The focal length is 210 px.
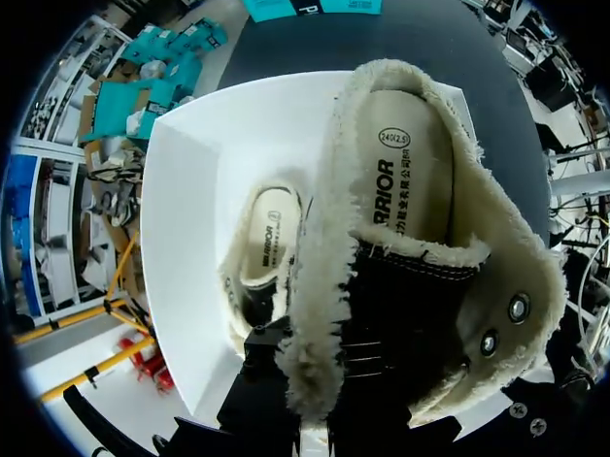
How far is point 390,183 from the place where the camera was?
10.0cm

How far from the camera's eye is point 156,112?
2.556 ft

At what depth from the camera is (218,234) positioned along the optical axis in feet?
0.963

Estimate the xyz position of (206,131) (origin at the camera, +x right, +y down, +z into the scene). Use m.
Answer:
(-0.119, -0.117, 0.207)

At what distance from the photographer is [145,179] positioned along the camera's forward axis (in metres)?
0.161

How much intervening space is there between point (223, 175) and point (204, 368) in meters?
0.302

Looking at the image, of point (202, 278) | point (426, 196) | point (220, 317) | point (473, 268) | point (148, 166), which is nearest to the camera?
point (473, 268)

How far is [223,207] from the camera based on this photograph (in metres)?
0.293

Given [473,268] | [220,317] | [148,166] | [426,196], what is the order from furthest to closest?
[220,317] → [148,166] → [426,196] → [473,268]

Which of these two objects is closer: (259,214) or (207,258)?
(259,214)

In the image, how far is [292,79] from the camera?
0.129m

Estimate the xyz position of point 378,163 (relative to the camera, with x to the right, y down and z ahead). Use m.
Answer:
(0.038, -0.034, 0.099)

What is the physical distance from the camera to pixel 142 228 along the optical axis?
0.162 m

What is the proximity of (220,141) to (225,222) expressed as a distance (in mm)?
119

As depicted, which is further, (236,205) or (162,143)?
(236,205)

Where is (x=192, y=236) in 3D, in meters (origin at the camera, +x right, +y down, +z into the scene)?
(-0.153, 0.009, 0.250)

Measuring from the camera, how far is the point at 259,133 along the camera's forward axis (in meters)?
0.229

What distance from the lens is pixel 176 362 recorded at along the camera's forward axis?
7.01 inches

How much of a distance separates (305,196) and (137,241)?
1650mm

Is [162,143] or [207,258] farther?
[207,258]

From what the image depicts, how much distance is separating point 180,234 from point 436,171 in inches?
10.54

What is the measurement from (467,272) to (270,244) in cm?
21.5

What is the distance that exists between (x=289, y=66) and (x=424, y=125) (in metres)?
0.307
